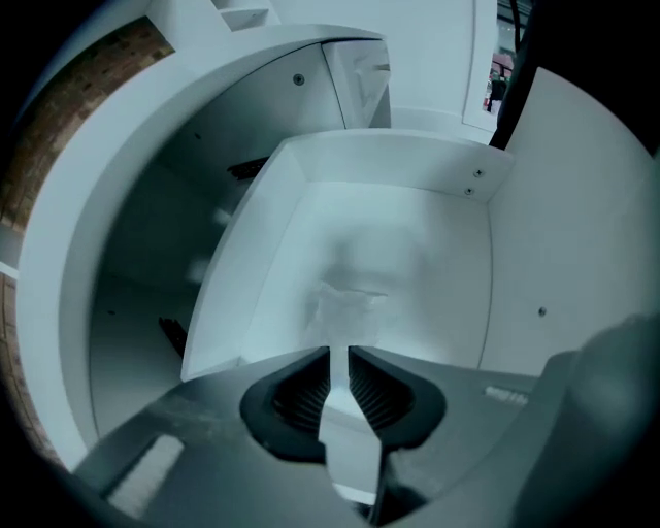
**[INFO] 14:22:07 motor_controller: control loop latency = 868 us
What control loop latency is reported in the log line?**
868 us

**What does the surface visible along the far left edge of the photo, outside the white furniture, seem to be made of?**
It seems to be made of brown brick or a brick-patterned material.

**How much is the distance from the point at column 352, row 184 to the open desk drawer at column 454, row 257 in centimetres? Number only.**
16.7

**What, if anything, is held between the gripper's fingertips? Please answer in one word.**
Nothing

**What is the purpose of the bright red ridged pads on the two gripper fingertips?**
The ridged pads on the gripper fingertips are black rather than bright red, and they appear to be meant for gripping objects.

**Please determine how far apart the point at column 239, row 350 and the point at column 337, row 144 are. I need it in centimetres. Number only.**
30.5

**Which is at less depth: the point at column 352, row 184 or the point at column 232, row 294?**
point at column 232, row 294

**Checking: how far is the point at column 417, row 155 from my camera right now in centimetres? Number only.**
13.8

